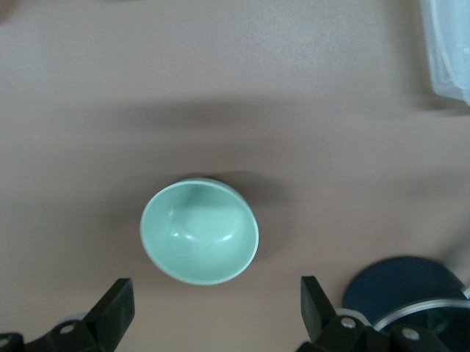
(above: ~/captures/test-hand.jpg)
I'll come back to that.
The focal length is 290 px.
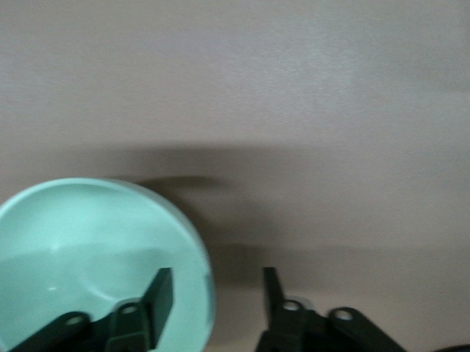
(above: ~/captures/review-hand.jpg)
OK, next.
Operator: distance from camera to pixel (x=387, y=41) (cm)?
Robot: Around 16.9 cm
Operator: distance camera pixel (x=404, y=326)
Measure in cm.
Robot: Around 20.7 cm
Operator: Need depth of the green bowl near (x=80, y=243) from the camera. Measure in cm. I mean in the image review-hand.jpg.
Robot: Around 20.4 cm
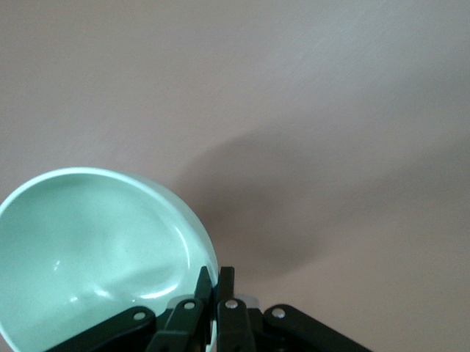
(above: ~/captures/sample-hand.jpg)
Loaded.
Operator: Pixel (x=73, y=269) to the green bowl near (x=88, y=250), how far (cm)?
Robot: Around 1.6 cm
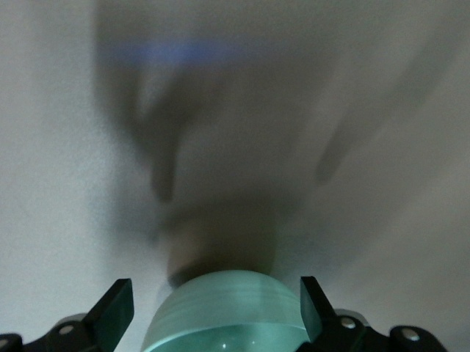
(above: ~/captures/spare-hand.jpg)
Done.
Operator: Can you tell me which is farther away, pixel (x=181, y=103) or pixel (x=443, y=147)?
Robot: Pixel (x=443, y=147)
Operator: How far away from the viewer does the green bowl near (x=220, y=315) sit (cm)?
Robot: Around 16.0 cm
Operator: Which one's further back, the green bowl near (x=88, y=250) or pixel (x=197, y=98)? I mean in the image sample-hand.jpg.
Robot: Pixel (x=197, y=98)
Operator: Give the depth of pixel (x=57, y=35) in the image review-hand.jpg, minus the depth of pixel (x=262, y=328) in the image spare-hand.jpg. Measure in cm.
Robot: -6.7 cm
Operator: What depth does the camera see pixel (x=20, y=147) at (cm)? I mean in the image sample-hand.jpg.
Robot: Around 27.1 cm
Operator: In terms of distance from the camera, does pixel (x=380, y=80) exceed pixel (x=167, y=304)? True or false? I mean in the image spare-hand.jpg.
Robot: False
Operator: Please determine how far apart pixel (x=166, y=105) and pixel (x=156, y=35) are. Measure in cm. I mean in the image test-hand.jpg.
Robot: Around 7.1 cm
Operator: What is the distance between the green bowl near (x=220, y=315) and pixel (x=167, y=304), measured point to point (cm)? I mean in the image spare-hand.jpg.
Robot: Around 4.6 cm
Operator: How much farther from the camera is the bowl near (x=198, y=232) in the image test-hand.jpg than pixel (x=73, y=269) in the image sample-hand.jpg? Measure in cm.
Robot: 17.7 cm
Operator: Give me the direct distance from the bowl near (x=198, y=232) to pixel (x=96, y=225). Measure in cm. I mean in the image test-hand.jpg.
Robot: Around 14.2 cm
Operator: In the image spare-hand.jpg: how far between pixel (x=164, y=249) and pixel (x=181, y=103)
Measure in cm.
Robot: Around 11.1 cm
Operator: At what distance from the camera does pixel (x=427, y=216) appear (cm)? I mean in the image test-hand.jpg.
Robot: Around 34.5 cm
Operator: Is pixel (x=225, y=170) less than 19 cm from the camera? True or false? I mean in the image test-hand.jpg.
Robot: False
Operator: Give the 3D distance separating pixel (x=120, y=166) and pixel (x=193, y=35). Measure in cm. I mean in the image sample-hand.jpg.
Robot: Around 13.6 cm
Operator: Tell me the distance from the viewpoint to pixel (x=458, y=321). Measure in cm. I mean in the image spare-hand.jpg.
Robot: Around 35.7 cm
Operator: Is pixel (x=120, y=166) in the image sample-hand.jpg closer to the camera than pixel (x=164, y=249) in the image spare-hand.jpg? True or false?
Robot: False
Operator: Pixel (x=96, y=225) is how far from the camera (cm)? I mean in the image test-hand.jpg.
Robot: Around 38.7 cm
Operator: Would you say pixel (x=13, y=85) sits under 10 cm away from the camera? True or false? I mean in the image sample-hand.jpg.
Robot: False
